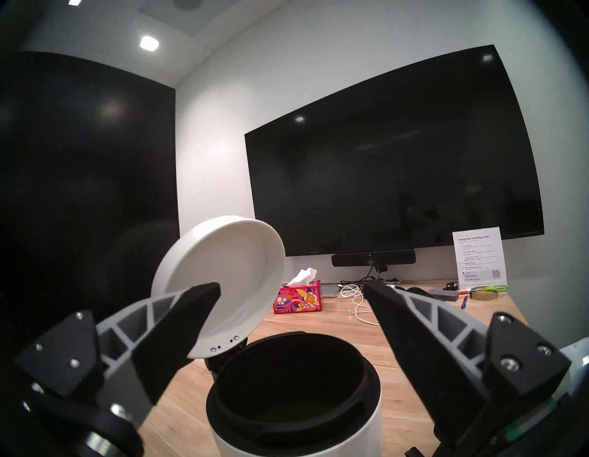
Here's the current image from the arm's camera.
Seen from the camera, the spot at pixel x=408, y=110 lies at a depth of 1.08 m.
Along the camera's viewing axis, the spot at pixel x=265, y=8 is 1.61 m out.
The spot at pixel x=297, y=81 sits 1.52 m from the camera.
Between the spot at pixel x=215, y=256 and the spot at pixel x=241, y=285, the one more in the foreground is the spot at pixel x=215, y=256.
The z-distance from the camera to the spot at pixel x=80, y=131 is 0.16 m.
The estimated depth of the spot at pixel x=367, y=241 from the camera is 1.25 m.
